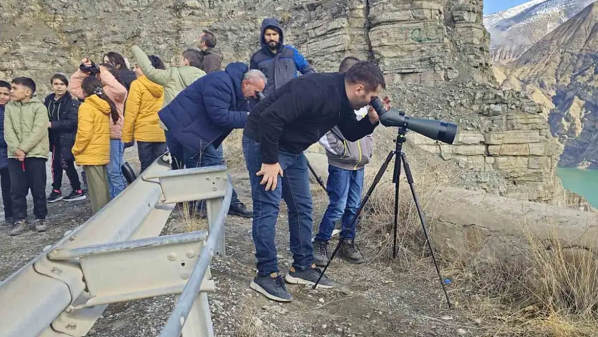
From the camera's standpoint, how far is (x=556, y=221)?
3.38m

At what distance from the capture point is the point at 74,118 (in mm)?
5551

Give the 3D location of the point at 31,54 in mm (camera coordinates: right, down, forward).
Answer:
(-12735, -5412, 21609)

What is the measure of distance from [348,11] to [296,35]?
2800 mm

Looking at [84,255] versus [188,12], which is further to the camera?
[188,12]

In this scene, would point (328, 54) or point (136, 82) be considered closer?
point (136, 82)

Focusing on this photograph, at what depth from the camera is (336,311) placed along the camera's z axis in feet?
10.1

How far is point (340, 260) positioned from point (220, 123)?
1707 millimetres

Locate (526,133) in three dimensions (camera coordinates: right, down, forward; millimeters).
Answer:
(7949, -1223, 15852)

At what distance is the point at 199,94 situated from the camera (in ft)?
14.3

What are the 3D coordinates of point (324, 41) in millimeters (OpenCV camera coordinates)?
(1105, -5583, 20016)

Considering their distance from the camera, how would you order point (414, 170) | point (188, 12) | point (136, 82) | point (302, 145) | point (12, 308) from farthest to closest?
point (188, 12) → point (414, 170) → point (136, 82) → point (302, 145) → point (12, 308)

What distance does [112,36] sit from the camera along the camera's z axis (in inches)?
893

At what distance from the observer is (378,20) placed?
1906cm

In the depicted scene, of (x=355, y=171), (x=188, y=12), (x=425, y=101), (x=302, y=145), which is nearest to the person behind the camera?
(x=302, y=145)

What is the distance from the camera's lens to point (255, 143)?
321cm

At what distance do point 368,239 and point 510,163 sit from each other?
13.6m

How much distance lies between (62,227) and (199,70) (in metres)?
2.33

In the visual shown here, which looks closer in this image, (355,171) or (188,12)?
(355,171)

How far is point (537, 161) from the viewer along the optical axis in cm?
1605

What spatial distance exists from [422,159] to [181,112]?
37.3 ft

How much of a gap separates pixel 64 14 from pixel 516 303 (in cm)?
2560

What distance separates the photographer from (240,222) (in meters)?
4.86
